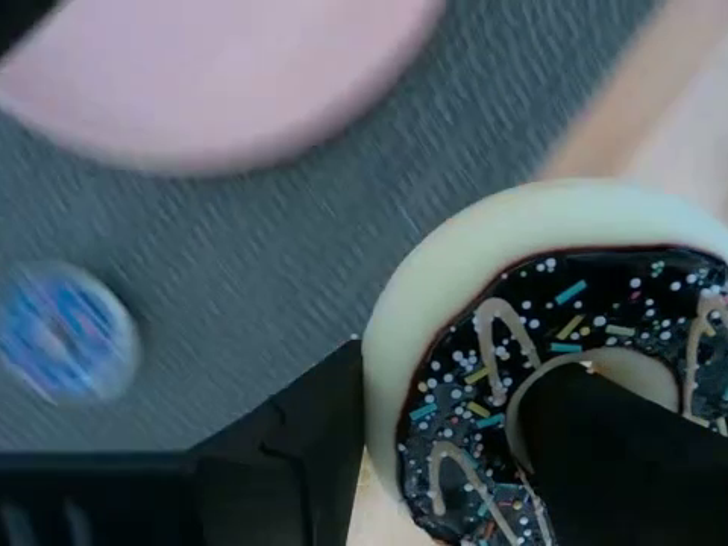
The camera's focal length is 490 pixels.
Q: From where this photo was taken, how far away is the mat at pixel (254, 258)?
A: 7.9 in
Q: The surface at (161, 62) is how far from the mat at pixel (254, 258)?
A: 3.1 in
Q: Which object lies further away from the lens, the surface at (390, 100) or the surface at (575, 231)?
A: The surface at (390, 100)
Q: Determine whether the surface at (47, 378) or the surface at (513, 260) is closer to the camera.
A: The surface at (513, 260)
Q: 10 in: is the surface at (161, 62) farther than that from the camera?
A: No
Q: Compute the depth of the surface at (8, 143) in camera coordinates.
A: 8.0 in
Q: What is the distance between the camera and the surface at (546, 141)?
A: 7.2 in
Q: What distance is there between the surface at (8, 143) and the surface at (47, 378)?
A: 3.7 in
